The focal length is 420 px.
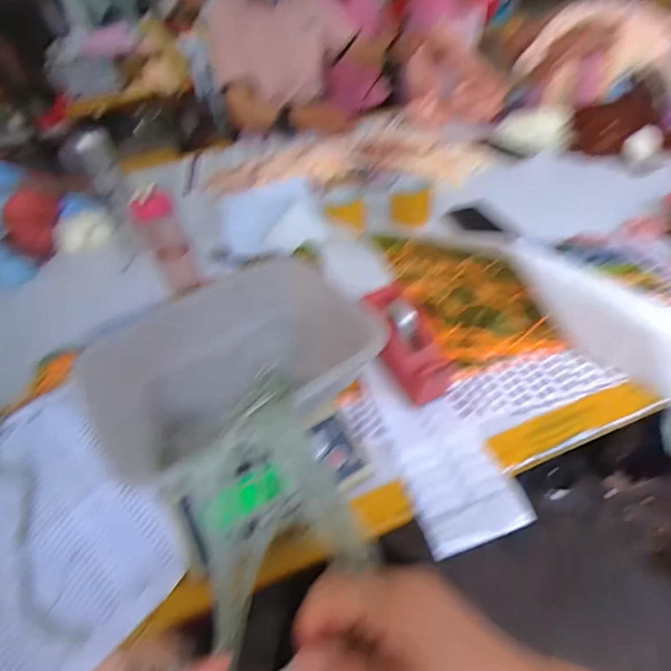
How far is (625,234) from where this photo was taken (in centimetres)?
74.9

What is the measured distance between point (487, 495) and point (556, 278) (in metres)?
0.286

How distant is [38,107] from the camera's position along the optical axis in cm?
183.9

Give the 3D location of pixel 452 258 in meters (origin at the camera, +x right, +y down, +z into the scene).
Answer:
(0.170, -0.112, 0.609)

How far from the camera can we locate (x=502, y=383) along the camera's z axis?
0.532 metres

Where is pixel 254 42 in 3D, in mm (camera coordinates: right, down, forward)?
(-223, -806, 1149)

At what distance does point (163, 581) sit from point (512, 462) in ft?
1.253

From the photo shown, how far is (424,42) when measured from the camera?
110.7 cm

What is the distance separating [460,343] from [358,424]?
17.9 centimetres

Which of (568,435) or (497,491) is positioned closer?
(497,491)

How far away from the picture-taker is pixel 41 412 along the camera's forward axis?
49.3 cm

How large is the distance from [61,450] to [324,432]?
0.292 metres

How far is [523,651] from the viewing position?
217mm

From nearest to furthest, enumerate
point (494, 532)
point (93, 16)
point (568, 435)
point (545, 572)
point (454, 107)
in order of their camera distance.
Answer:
point (494, 532) → point (568, 435) → point (545, 572) → point (454, 107) → point (93, 16)

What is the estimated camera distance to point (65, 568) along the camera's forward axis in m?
0.413

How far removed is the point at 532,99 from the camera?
1.103m

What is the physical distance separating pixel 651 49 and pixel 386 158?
2.212 ft

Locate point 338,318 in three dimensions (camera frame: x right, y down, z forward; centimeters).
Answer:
(0.4, -2.0, 49.8)

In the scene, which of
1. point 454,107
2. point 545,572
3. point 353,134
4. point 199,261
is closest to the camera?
point 199,261

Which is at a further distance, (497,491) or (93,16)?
(93,16)

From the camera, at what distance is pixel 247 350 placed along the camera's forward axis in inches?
19.55

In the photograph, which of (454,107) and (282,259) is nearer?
(282,259)

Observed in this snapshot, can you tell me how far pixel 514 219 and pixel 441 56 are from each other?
52.3 centimetres
